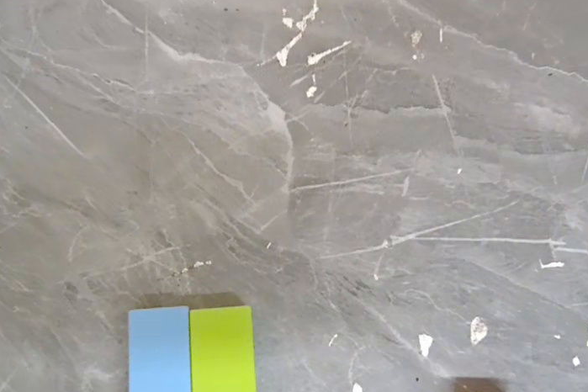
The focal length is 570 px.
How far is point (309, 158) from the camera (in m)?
0.319
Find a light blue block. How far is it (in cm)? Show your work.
Position in the image: (157, 327)
Edge pixels: (129, 379), (190, 377)
Size in pixels = sqrt((190 - 129)^2 + (379 - 377)^2) = 61 px
Actual size ≈ 2.8 cm
Distance from the camera = focal length * actual size / size in pixels = 570 * 2.8 / 61 = 26.2 cm
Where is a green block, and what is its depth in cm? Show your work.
Position in the image: (219, 327)
Edge pixels: (191, 378), (255, 374)
Size in pixels = sqrt((255 - 191)^2 + (378 - 374)^2) = 64 px
Actual size ≈ 3.0 cm
Distance from the camera = focal length * actual size / size in pixels = 570 * 3.0 / 64 = 26.7 cm
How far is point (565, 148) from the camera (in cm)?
33.5
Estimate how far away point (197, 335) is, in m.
0.271
